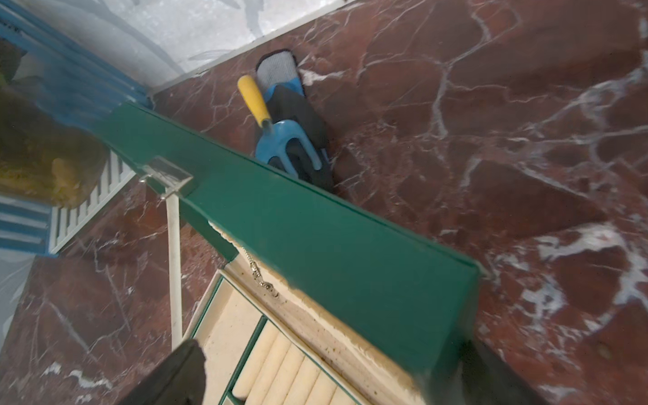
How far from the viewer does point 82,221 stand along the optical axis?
22.76 inches

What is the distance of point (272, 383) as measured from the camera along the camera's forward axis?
0.261 meters

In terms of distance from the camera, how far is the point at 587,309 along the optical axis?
0.212m

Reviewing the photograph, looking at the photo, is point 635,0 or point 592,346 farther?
point 635,0

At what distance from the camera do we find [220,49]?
22.00 inches

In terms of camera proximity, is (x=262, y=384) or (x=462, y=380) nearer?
(x=462, y=380)

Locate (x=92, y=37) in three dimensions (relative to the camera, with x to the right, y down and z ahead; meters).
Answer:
(-0.423, -0.282, 0.548)

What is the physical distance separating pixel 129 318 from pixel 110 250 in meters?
0.137

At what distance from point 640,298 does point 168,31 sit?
67.8 cm

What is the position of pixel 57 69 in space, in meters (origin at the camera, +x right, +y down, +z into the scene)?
(-0.409, -0.192, 0.467)

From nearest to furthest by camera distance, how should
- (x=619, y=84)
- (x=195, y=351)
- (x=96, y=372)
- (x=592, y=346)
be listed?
(x=195, y=351) < (x=592, y=346) < (x=619, y=84) < (x=96, y=372)

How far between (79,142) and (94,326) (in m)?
0.304

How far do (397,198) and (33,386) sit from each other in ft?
2.128

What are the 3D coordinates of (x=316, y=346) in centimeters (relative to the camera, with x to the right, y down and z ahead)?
(-0.6, 9.9, 23.8)

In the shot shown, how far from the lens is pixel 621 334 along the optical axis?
0.659 feet

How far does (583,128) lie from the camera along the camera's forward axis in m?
0.238

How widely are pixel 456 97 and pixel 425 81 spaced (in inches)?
1.57

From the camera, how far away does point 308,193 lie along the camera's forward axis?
12.4 centimetres

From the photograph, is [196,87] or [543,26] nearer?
[543,26]

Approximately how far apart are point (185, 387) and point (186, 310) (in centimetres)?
35.4

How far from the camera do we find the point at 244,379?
27.1cm

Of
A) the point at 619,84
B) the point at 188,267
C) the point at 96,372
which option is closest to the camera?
the point at 619,84

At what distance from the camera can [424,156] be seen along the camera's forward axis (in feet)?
0.981
